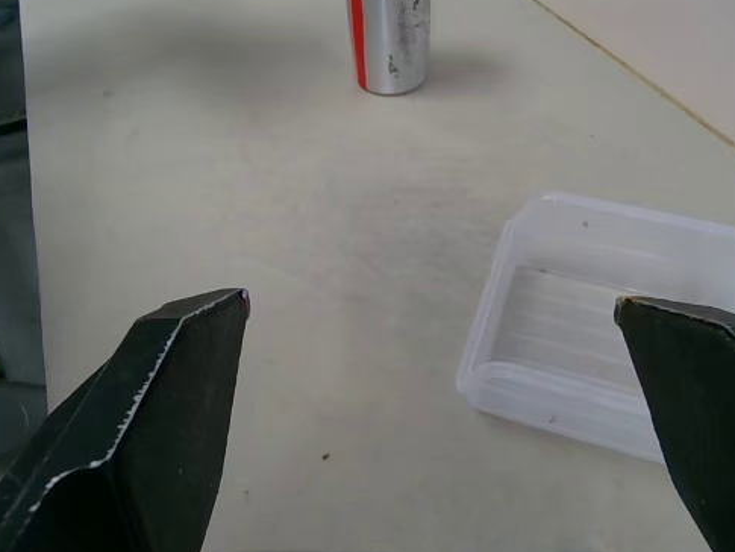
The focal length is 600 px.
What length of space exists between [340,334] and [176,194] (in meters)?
0.139

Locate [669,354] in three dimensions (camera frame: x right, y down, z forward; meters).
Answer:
(0.044, 0.011, 0.086)

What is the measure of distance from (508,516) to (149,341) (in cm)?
17.9

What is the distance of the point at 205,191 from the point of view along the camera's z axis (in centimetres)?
34.4

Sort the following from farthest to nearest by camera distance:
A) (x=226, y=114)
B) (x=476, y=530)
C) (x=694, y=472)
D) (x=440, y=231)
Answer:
(x=226, y=114), (x=440, y=231), (x=476, y=530), (x=694, y=472)

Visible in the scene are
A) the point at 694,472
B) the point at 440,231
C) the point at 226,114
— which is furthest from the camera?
the point at 226,114

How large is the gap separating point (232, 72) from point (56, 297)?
0.676 ft

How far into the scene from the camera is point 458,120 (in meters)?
0.375

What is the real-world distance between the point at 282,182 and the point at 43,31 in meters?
0.295

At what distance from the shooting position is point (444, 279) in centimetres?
29.0

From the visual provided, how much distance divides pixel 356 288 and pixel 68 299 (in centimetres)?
14.4

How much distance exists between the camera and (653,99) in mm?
376

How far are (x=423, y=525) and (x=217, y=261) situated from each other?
164mm

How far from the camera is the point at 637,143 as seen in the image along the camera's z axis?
13.70 inches

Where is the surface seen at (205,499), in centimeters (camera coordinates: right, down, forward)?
(-2.1, 3.0, 8.2)

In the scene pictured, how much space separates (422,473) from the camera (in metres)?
0.228

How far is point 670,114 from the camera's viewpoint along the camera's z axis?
0.364 m

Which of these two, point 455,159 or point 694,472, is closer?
point 694,472

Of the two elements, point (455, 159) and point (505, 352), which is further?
point (455, 159)

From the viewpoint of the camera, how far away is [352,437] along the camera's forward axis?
0.240 meters

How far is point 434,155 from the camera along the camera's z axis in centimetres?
35.3

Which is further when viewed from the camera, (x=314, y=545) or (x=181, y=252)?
(x=181, y=252)

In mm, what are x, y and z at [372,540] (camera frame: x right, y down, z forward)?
(2, 92, 214)
